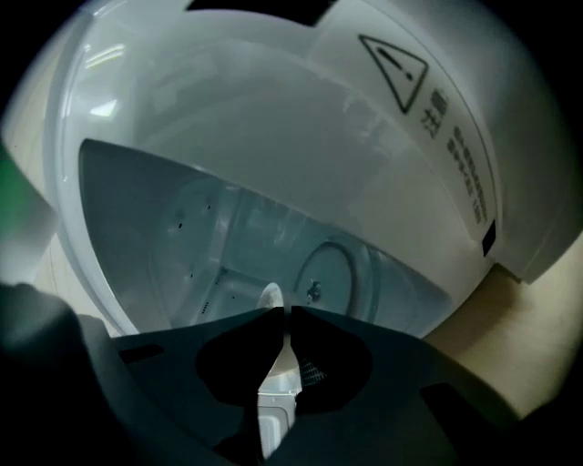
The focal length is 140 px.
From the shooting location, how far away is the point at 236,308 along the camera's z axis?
291 millimetres

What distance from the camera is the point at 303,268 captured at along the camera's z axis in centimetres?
29.3

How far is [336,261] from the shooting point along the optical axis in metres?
0.196

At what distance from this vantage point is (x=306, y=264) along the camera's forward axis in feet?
0.946

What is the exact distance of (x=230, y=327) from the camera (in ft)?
0.206

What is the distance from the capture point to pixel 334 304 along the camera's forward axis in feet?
0.542

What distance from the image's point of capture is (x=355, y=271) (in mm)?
153

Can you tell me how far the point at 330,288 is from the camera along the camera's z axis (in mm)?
186
